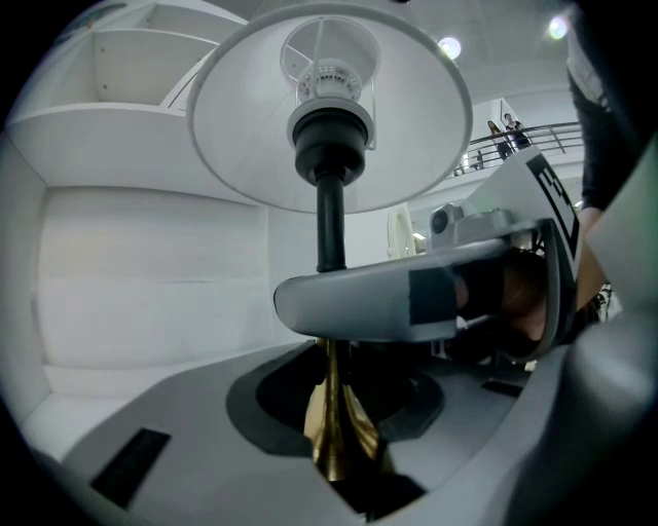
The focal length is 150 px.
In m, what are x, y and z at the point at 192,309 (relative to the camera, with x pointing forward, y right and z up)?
(0.288, -0.328, -0.115)

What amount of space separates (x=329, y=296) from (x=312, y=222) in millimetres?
561

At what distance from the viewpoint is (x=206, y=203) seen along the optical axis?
0.33 metres

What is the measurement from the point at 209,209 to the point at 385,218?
43.67 inches

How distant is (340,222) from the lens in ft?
0.29

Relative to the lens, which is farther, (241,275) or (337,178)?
(241,275)

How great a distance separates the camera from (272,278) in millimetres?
452

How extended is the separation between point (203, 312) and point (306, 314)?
1.299 feet

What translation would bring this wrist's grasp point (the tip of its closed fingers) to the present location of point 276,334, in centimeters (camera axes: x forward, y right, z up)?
(31.9, -17.2, -16.8)

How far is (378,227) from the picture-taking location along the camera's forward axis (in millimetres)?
1023

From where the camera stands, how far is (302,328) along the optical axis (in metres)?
0.07

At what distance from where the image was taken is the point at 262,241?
0.44 meters

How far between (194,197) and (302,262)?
1.262ft

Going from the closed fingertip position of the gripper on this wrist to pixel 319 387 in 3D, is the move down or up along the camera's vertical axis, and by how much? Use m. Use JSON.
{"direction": "down", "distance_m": 0.033}

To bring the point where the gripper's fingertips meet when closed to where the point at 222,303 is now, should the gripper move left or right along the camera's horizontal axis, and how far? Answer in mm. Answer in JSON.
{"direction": "left", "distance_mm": 283}

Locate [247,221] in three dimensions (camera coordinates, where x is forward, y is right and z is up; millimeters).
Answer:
(414, -244, 120)

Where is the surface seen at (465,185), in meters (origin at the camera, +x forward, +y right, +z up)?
(2.386, 2.801, 1.590)

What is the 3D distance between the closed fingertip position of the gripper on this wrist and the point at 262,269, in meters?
0.39

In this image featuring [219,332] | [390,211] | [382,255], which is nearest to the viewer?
[219,332]

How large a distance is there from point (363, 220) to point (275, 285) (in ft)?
2.10

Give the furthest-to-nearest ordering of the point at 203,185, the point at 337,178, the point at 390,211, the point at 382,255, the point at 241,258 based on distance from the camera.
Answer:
the point at 390,211 → the point at 382,255 → the point at 241,258 → the point at 203,185 → the point at 337,178

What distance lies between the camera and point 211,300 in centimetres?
32.3

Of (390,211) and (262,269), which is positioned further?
(390,211)

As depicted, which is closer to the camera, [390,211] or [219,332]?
[219,332]

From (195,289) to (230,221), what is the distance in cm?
20.2

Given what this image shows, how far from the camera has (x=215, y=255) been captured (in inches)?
13.60

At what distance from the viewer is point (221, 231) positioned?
0.36 meters
